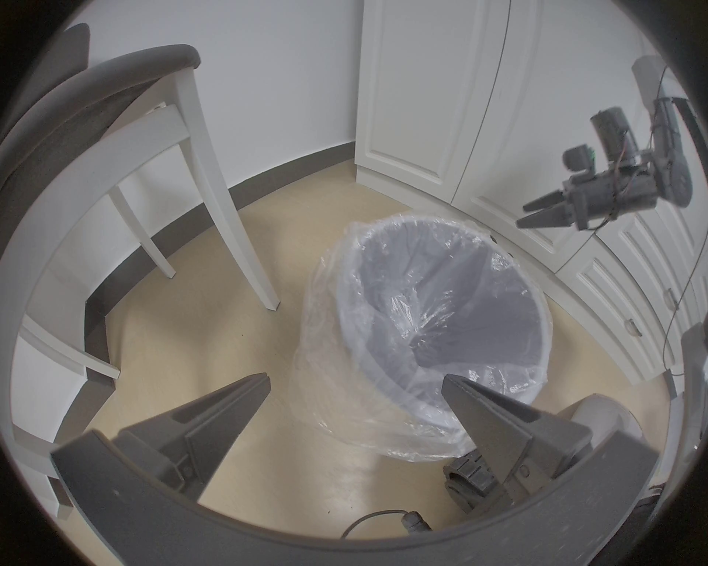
Which is the closer of the two, pixel (408, 204) or pixel (509, 169)?
Answer: Pixel (509, 169)
What is the distance between the camera and pixel (391, 230)?
Answer: 0.218 meters
does pixel (517, 324) sit closer to the lens than pixel (298, 356) does
Return a boolean.
Answer: True
So how far is pixel (408, 204) from pixel (517, 324)?
Answer: 0.594 meters
What's the 3D distance pixel (391, 230) to pixel (451, 155)?
Answer: 0.439 meters
Can you tell how far pixel (451, 155) is from the camera?
Answer: 0.440 meters
How far is pixel (269, 209) to pixel (298, 356)?
Answer: 0.525 meters
Need depth of pixel (269, 209) from the camera.
Answer: 0.618 meters
